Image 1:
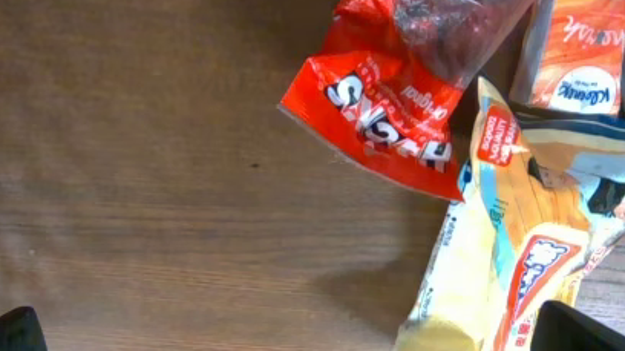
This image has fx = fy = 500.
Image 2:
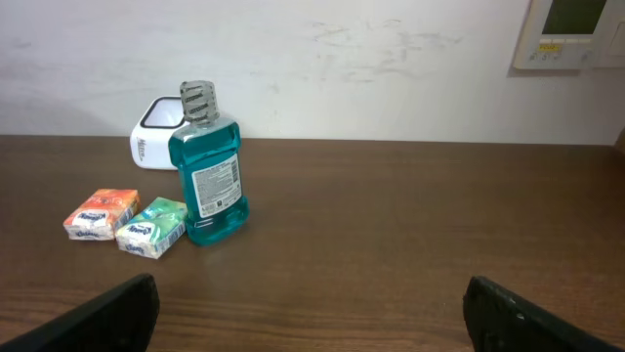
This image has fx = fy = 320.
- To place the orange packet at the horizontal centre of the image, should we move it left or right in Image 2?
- right
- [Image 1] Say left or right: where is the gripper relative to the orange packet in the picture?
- left
